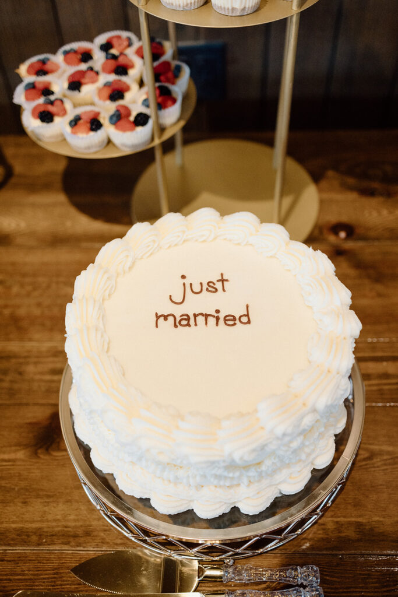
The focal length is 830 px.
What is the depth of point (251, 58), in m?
1.089
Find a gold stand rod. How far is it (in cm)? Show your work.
Location: (285, 111)
Opposite edges: (276, 222), (294, 14)
Size in pixels = sqrt((294 - 276)^2 + (222 - 14)^2) = 209 px
Actual size ≈ 23.0 cm
Distance from the camera = focal length * actual size / size in pixels = 830 * 23.0 / 209 = 91.3 cm
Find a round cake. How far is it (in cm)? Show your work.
Location: (208, 361)
Opposite edges: (204, 208), (216, 514)
Size in pixels = sqrt((216 - 204)^2 + (514 - 208)^2) = 306 px
Actual size ≈ 26.5 cm
Distance from the camera = focal length * actual size / size in pixels = 830 * 26.5 / 306 = 71.9 cm
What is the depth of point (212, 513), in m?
0.710
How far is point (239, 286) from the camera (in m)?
0.756
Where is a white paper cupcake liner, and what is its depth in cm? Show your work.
Location: (43, 127)
Opposite edges: (25, 127), (72, 109)
Size in pixels = sqrt((72 - 25)^2 + (127 - 109)^2) = 50 px
Actual size ≈ 5.7 cm
Distance from the camera = focal length * actual size / size in pixels = 830 * 5.7 / 50 = 94.6 cm
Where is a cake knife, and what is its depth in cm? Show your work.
Location: (176, 573)
Opposite edges: (72, 572), (317, 575)
Size in pixels = sqrt((317 - 72)^2 + (575 - 572)^2) = 245 px
Actual size ≈ 22.0 cm
Distance from the camera = focal length * actual size / size in pixels = 830 * 22.0 / 245 = 74.5 cm
